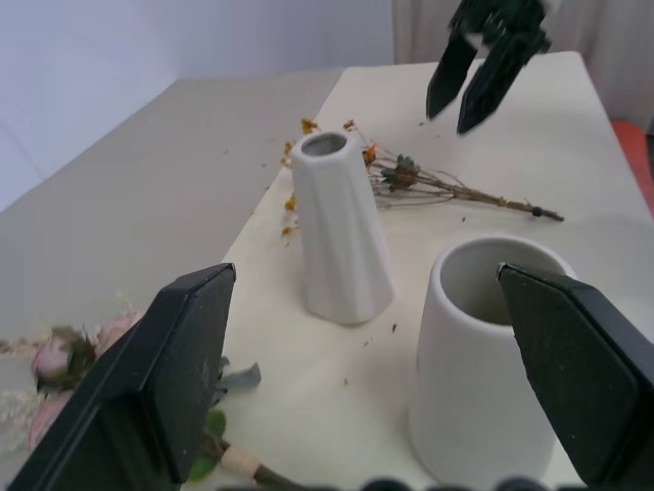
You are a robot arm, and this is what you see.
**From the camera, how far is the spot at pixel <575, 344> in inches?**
2.9

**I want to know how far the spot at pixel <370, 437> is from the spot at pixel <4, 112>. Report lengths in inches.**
26.1

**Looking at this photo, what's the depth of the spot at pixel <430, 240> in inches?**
14.8

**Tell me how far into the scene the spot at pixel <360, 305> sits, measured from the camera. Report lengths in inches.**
12.1

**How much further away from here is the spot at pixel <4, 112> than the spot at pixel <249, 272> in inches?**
7.2

